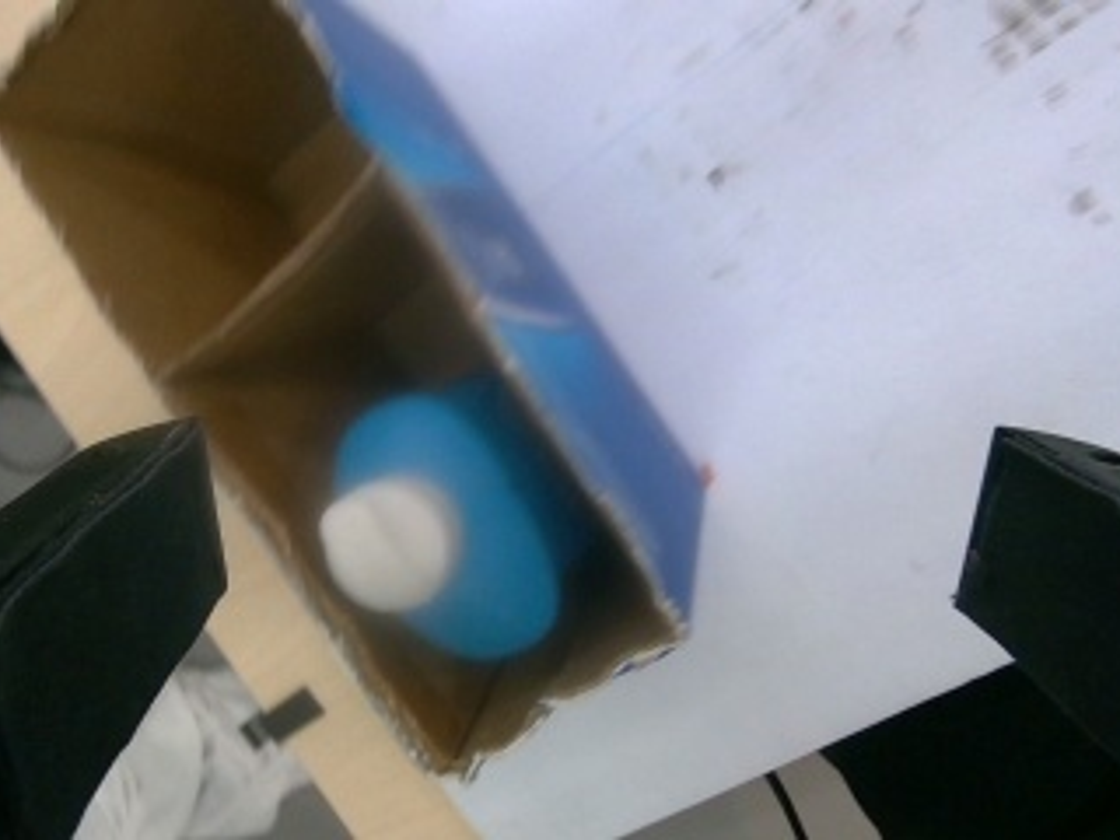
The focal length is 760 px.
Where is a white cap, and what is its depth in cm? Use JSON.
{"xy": [386, 526], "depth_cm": 18.3}
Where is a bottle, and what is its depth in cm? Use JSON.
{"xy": [456, 526], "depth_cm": 19.4}
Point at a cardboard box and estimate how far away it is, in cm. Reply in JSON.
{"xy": [320, 271], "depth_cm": 22.5}
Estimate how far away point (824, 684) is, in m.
0.367
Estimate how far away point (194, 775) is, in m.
1.255
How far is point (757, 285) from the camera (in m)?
0.339
